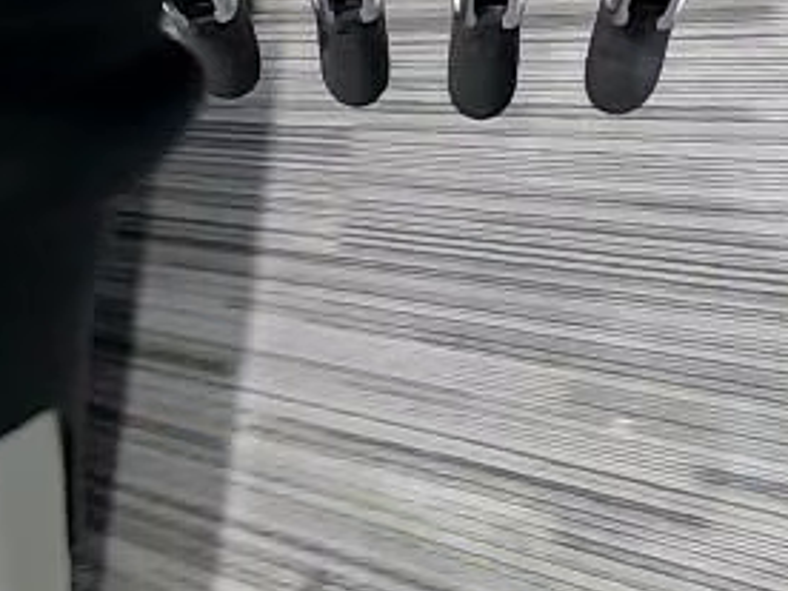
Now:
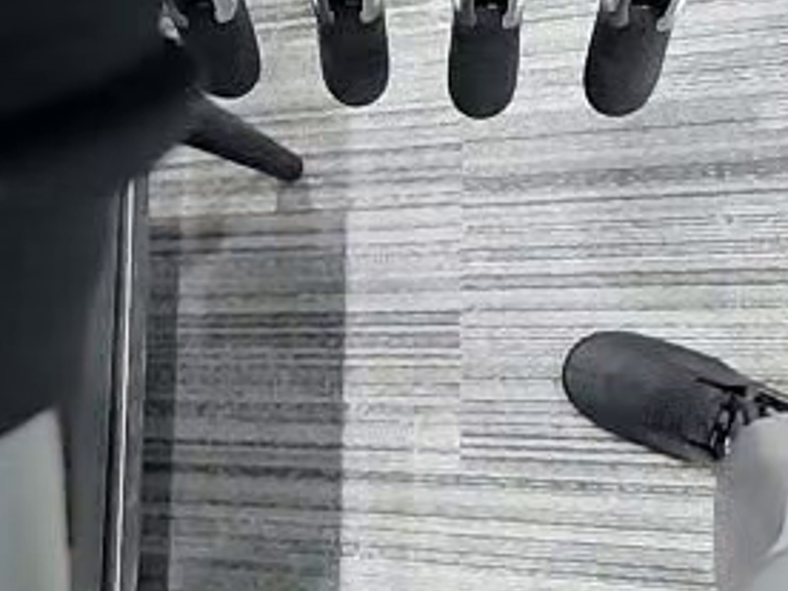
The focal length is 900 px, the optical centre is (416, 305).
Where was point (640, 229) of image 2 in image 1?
hidden
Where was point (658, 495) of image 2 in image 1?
[464, 278]
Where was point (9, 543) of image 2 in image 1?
on the gripper
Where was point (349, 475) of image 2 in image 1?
[256, 248]
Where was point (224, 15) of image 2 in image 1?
on the gripper
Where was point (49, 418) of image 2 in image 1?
on the gripper
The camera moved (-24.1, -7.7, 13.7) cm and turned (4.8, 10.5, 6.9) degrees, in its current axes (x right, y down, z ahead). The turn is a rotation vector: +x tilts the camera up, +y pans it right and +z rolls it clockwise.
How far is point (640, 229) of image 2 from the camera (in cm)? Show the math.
Match in image 1: hidden, so can't triangulate
Estimated depth ≈ 57.9 cm
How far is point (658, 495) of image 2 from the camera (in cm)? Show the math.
Match in image 1: (464, 278)
Lens distortion: small
Without the rotation = (464, 278) rotated by (-4.8, -10.5, -6.9) degrees = (300, 358)
Parallax in x = 300 - 658 = -358 px
Pixels from centre = 300 - 416 = -116 px
Depth = (focal length × move right - pixels from centre × move ahead) / parallax = (900 × (-24.1) - (-116) × 13.7) / (-358) = (-21690 - (-1589.2)) / (-358) = -20100.8 / (-358) = 56.1 cm
